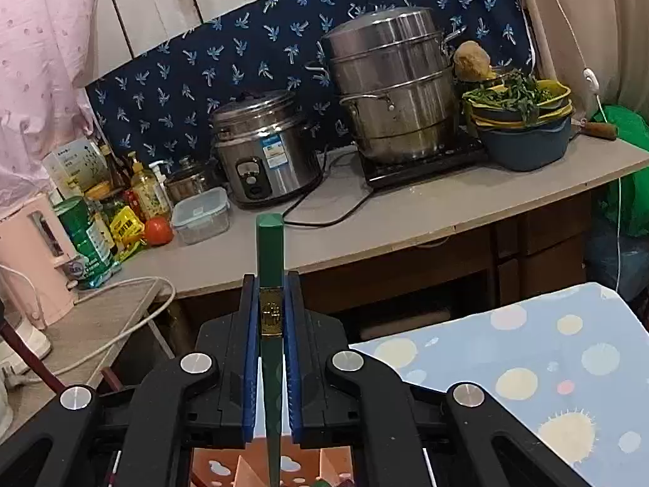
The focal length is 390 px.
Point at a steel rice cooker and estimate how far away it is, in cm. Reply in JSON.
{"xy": [264, 150], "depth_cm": 91.6}
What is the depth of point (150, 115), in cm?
124.5
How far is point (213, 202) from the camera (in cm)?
95.2
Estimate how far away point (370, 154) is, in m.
0.863
